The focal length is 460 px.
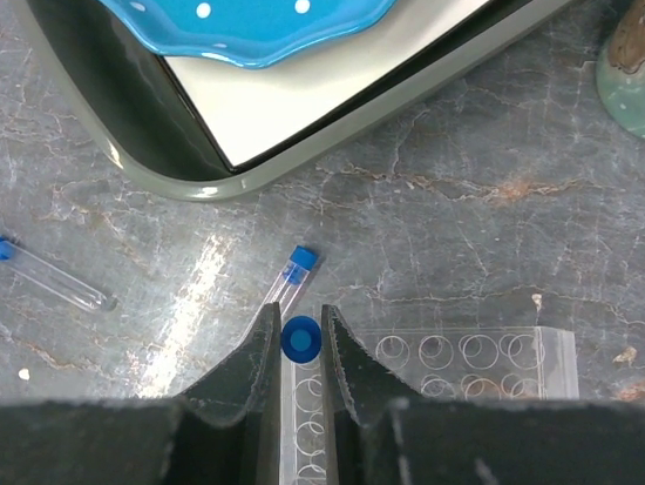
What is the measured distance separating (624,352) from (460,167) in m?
0.120

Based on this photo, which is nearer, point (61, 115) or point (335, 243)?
point (335, 243)

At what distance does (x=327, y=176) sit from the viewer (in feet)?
0.822

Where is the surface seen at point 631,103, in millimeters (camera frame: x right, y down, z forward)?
(142, -64, 215)

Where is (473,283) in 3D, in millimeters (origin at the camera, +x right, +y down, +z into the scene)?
(77, 21, 235)

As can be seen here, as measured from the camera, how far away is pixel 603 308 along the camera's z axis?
0.226 m

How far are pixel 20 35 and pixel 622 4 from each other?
0.349 metres

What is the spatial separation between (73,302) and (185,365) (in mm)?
79

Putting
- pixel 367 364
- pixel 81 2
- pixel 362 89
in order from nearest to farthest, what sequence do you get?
1. pixel 367 364
2. pixel 362 89
3. pixel 81 2

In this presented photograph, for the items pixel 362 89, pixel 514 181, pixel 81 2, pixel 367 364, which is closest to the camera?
pixel 367 364

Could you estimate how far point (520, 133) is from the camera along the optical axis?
240mm

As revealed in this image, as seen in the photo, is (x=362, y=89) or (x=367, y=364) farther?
(x=362, y=89)

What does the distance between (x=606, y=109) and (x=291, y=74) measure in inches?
6.28

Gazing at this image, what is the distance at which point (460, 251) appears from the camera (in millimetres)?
237

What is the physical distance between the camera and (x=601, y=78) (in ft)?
0.754

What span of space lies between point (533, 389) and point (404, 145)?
0.139 meters

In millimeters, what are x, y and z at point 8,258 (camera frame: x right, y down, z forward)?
(-187, 10, 266)

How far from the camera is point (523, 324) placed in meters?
0.229

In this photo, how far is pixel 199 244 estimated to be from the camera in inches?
10.07

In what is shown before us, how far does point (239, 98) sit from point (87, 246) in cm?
12.9

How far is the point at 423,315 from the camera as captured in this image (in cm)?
23.6

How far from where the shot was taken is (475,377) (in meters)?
0.228

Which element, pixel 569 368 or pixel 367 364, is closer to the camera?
pixel 367 364
